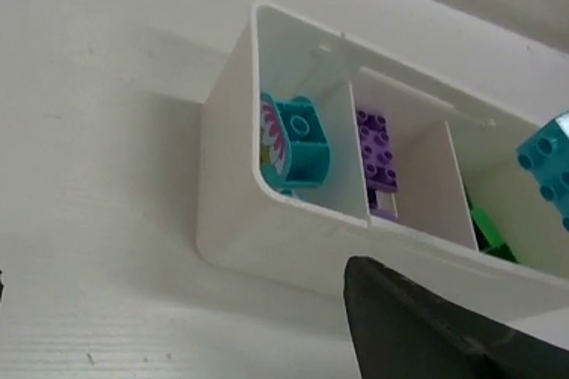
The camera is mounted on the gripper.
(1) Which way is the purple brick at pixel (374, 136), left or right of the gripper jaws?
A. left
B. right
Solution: B
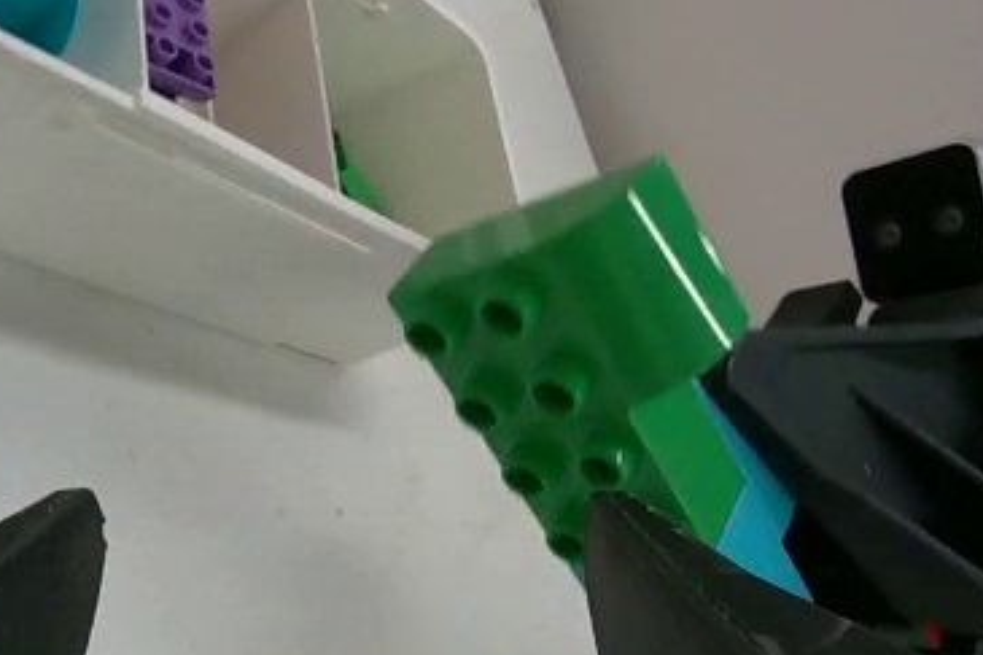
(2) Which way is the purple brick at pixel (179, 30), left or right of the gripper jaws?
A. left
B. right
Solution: A
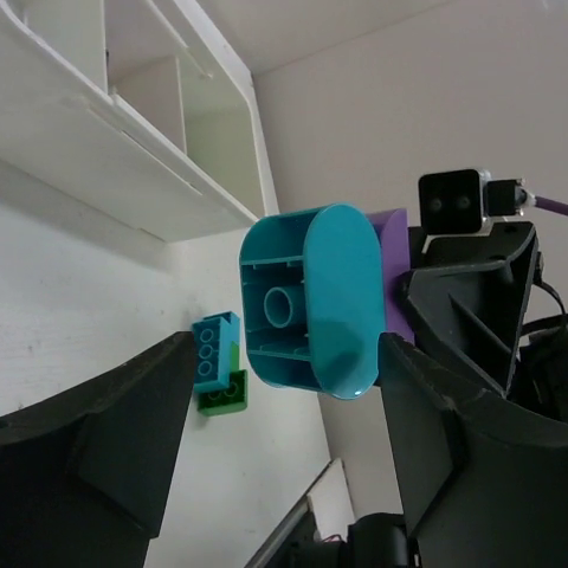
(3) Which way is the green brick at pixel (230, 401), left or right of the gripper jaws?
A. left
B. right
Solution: A
